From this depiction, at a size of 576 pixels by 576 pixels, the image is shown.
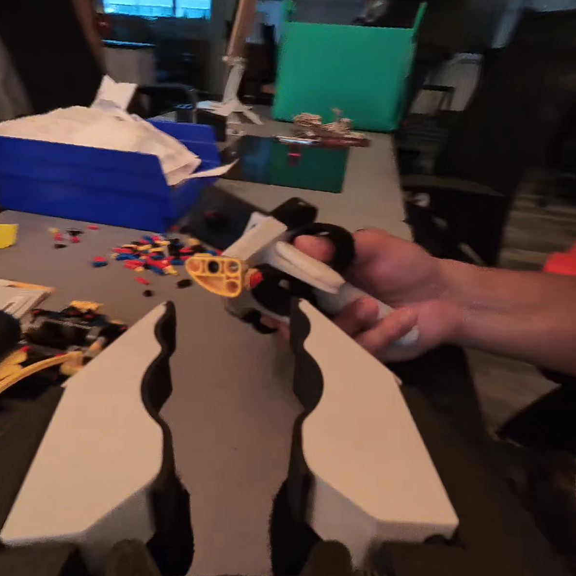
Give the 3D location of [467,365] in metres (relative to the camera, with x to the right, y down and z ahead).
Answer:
(0.139, 0.066, 0.329)

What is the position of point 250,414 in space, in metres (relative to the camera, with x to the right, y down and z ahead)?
(-0.030, 0.094, 0.271)

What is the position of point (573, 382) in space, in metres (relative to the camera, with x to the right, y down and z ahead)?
(0.304, 0.109, 0.461)

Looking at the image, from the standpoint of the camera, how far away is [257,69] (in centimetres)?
374.9

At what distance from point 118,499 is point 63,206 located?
56.8cm

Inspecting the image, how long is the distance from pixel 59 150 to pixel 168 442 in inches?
20.63

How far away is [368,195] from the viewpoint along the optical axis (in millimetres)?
769

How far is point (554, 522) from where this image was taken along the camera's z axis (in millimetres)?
282

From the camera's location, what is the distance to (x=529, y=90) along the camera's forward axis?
113.8 cm

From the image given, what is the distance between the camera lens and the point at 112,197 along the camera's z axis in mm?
506

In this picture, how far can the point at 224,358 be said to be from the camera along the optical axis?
321mm

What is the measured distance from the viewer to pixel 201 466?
22.9 centimetres

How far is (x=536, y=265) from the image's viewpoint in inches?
95.91

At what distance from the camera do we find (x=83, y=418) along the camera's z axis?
0.246 ft
